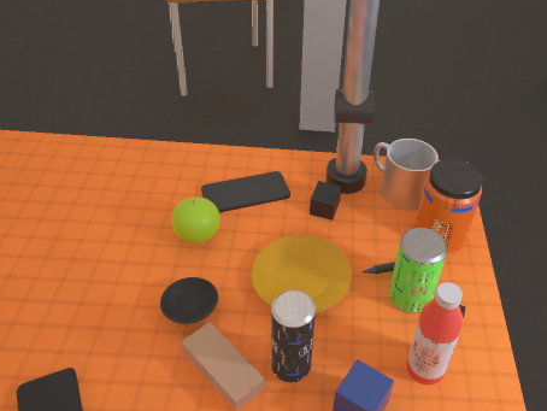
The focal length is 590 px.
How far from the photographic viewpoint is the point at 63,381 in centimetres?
79.6

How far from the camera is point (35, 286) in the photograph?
35.98 inches

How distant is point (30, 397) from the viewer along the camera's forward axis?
783mm

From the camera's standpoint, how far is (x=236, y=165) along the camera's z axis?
110.5 cm

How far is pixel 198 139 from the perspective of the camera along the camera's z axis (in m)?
2.389

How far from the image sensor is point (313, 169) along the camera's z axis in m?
1.097

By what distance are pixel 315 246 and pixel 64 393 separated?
0.398 meters

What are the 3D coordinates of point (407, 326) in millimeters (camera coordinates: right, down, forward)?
(196, 175, 851)

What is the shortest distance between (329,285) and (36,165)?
57.6 centimetres

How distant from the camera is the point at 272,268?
0.923m

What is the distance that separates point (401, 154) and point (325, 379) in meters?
0.433

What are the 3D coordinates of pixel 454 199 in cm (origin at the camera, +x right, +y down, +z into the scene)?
(27.3, -0.8, 86.1)

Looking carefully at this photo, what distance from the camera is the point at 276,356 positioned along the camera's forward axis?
761mm

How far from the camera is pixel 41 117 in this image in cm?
248.4

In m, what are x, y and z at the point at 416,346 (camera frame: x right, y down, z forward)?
(0.185, 0.182, 0.754)
